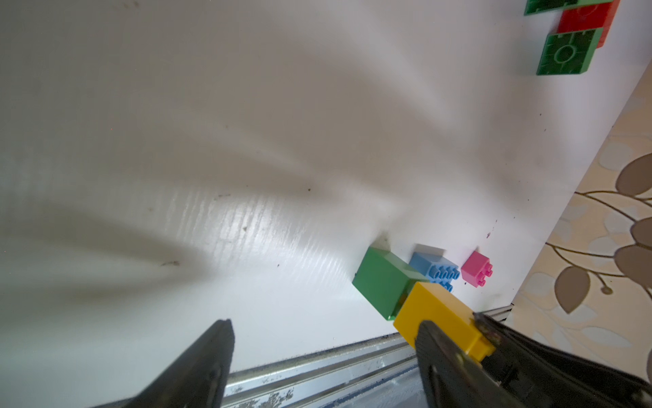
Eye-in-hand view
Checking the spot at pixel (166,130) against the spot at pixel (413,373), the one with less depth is the spot at pixel (166,130).
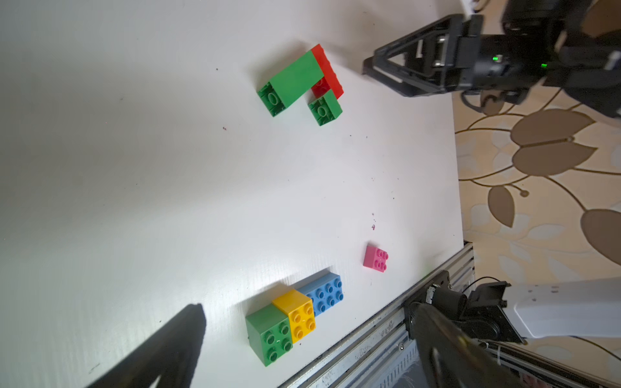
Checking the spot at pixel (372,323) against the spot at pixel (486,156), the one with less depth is the spot at pixel (372,323).
